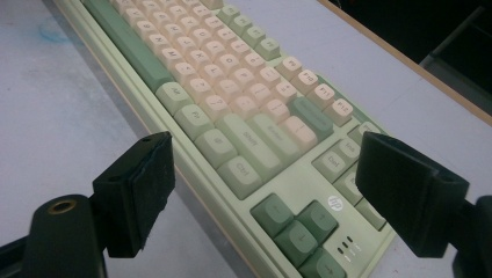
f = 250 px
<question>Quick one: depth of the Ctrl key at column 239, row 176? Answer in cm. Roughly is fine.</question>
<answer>roughly 14 cm</answer>
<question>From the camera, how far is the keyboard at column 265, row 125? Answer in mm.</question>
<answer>roughly 170 mm</answer>
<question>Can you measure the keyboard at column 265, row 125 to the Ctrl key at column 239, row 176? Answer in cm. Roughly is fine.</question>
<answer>roughly 4 cm</answer>
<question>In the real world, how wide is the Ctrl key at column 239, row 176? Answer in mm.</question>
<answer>roughly 16 mm</answer>
